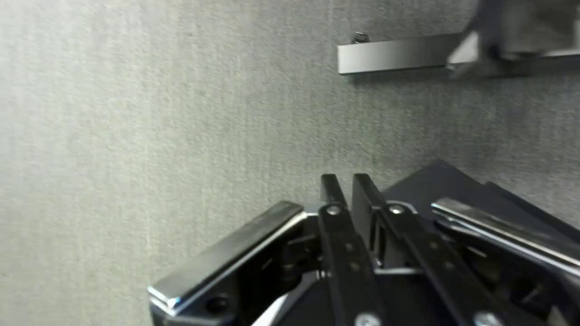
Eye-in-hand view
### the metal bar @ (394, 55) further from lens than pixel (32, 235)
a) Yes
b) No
b

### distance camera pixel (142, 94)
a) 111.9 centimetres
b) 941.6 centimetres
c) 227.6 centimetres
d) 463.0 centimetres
a

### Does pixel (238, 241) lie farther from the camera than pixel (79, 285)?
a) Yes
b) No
b

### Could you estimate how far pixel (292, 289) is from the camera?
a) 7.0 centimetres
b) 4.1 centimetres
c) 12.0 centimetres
c

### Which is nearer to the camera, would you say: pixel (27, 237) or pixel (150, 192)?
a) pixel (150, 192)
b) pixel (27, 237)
a

